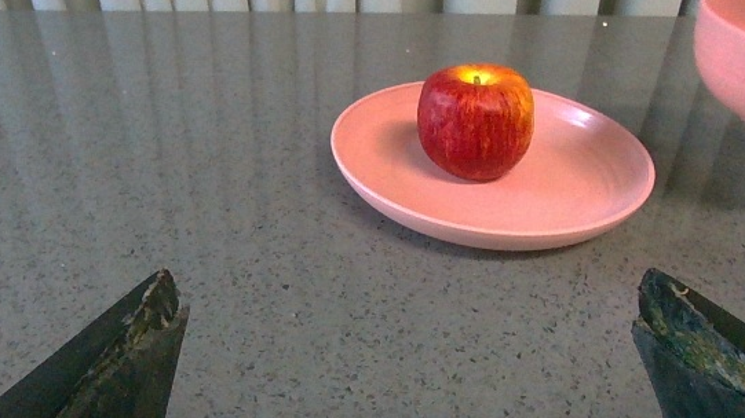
Scanning the photo from its right edge to its left, does the centre come before or after the plate seen at 584,175?
[A] before
[B] after
B
Which side of the apple seen at 474,106 is its far side from the gripper, right or left, as the camera sees it?
[A] left
[B] right
B
